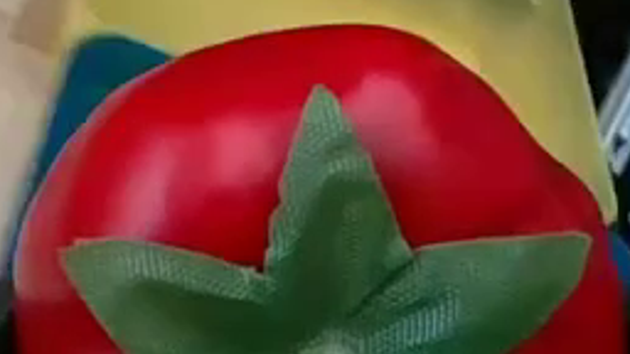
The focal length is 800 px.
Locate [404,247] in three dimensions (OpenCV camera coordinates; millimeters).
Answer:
(8, 7, 77)

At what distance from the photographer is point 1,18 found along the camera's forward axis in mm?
337

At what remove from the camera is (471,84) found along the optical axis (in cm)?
8.8

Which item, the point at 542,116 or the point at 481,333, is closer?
the point at 481,333

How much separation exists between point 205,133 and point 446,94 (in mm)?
25

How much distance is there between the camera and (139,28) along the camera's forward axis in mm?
374

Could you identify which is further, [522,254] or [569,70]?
[569,70]

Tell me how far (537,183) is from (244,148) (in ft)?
0.101

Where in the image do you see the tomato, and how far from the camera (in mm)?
[316, 301], 75 mm

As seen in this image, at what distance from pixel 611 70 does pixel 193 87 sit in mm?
521

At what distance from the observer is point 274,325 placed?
0.074 m

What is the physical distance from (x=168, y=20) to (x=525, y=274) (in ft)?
1.097

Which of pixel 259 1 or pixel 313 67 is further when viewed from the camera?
pixel 259 1

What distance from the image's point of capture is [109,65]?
0.903 feet

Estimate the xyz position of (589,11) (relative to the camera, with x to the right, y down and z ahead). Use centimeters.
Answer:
(18.3, -11.3, 56.4)

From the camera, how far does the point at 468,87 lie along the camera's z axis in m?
0.087

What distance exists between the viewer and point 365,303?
0.252 feet

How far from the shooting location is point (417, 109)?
8.2 cm
